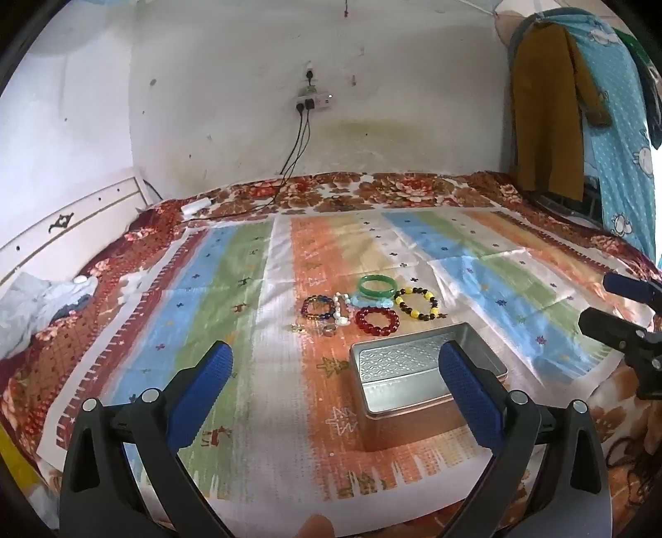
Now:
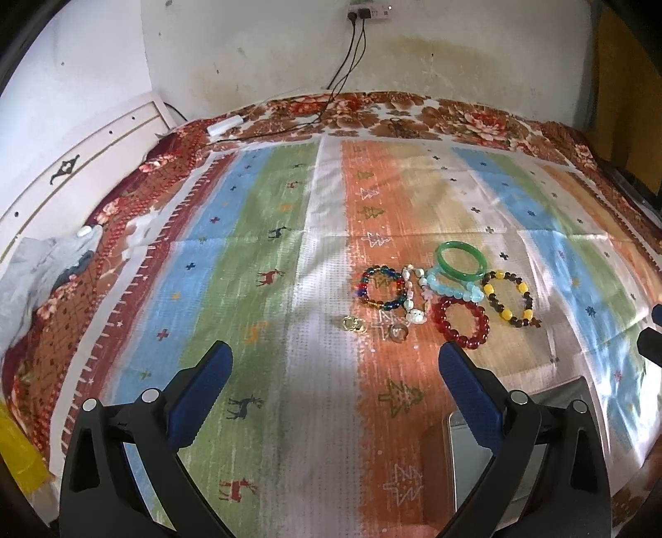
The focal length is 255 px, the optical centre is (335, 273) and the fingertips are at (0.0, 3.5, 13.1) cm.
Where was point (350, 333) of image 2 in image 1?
[295, 333]
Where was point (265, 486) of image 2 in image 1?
[237, 429]
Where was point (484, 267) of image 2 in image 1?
[396, 288]
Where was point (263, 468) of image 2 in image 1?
[236, 416]
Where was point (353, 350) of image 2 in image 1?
[298, 342]
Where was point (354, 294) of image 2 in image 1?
[298, 313]
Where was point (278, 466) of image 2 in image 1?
[247, 414]
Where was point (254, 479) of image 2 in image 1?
[229, 425]
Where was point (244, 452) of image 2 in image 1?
[222, 409]
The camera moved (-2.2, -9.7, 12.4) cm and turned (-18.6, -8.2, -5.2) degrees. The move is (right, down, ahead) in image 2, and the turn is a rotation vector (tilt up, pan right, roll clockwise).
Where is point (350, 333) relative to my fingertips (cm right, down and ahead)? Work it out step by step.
Same point in image 1: (295, 333)
Lens distortion: small
Corrected for the turn = (295, 333) rotated by (18.6, 8.2, 5.2) degrees = (331, 247)
Parallax in y = 247 − 333 = -86 px
Pixels from centre = 247 − 273 = -26 px
Depth = (focal length × move down − pixels from centre × move ahead) ÷ parallax = (255 × (-9.7) − (-26) × 12.4) ÷ (-86) = (-2473.5 − (-322.4)) ÷ (-86) = -2151.1 ÷ (-86) = 25.0 cm
Right of the camera = (x − centre x) × depth ÷ focal length = (350 − 335) × 25.0 ÷ 255 = 1.5 cm
Down from the camera = (y − centre y) × depth ÷ focal length = (333 − 273) × 25.0 ÷ 255 = 5.9 cm
Offset = (right, down, depth) − fingertips = (1.5, 5.9, 25.0) − (0.0, 3.5, 13.1) = (1.5, 2.4, 11.9) cm
Between the fingers? no
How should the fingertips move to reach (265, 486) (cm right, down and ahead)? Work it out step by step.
Same point in image 1: (237, 429)
Lens distortion: too large to triangulate
Depth ≈ 14.9 cm
Right of the camera ≈ -5.8 cm
Down from the camera ≈ 17.5 cm
Offset = (right, down, depth) − fingertips = (-5.8, 17.5, 14.9) − (0.0, 3.5, 13.1) = (-5.8, 14.0, 1.8) cm
Between the fingers? no
